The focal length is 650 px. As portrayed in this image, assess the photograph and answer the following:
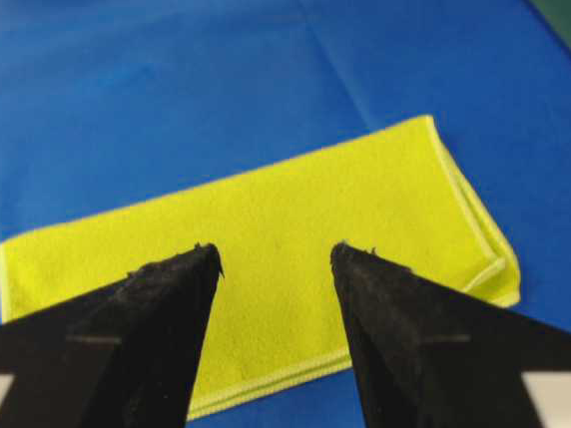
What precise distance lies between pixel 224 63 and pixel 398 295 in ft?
1.44

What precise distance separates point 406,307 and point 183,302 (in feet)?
0.13

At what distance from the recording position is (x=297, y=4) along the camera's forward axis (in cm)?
55.7

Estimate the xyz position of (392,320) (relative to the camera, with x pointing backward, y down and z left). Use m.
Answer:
(-0.109, 0.018, -0.018)

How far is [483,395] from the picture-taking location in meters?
0.08

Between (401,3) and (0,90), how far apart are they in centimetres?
33.8

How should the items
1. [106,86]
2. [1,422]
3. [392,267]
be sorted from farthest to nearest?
[106,86] → [392,267] → [1,422]

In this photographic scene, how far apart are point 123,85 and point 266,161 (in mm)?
148

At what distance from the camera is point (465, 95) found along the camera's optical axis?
0.47 metres

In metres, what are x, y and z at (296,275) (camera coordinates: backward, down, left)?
(-0.390, 0.037, -0.007)

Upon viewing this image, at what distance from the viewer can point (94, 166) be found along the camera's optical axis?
47.3 centimetres

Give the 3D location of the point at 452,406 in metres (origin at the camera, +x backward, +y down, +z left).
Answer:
(-0.082, 0.025, -0.021)

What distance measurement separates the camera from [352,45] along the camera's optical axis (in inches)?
20.40

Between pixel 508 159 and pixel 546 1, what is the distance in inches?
6.71

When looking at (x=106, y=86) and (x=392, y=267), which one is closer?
(x=392, y=267)

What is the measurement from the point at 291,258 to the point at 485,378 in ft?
1.05

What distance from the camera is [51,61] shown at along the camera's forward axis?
54.7cm

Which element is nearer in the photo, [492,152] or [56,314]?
[56,314]

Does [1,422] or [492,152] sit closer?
[1,422]

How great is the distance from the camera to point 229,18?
55.3 cm

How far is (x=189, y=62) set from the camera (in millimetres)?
528

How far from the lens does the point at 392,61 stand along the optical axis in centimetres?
50.1

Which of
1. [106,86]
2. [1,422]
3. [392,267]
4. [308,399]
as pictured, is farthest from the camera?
[106,86]
